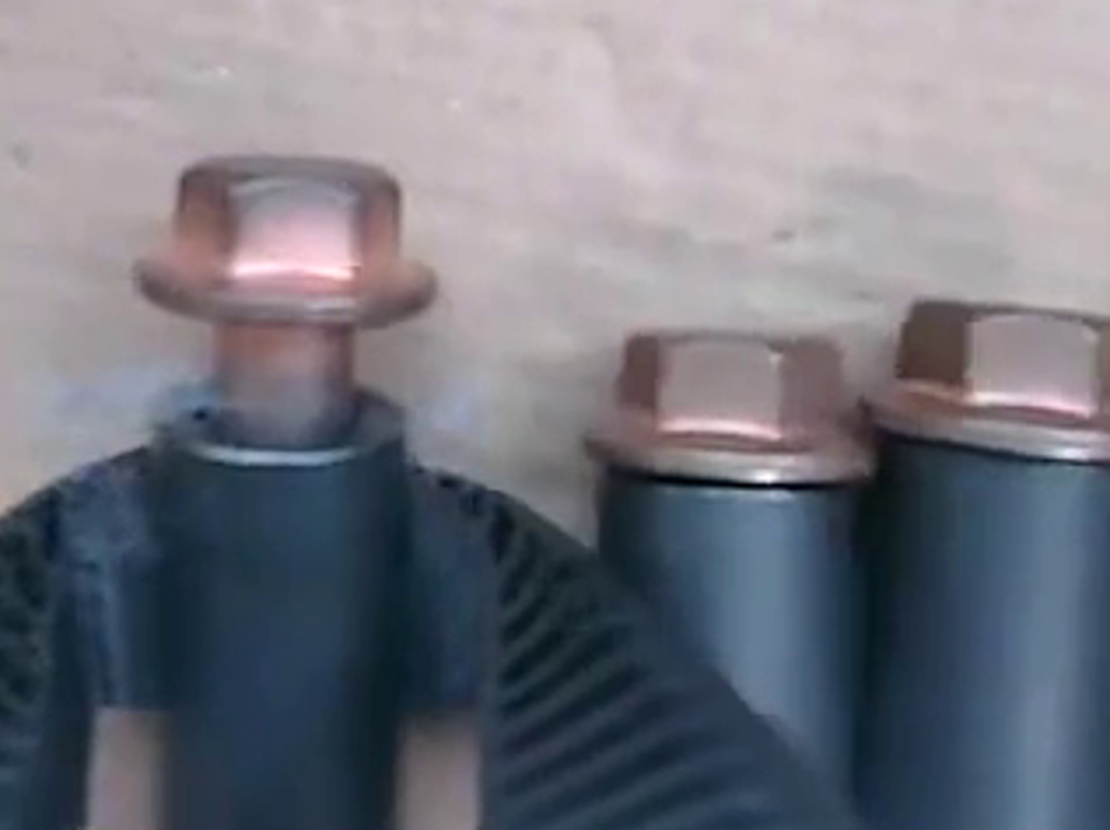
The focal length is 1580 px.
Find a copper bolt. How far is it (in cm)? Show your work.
Location: (709, 404)
Edges: (613, 398), (847, 416)
Apparent size = sqrt((847 - 613)**2 + (416 - 398)**2) = 235 px
Real size ~ 1.8 cm
Distance = focal length * real size / apparent size = 1580 * 1.8 / 235 = 12.1 cm
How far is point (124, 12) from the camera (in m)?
0.141
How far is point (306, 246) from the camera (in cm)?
10.8
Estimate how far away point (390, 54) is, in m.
0.138
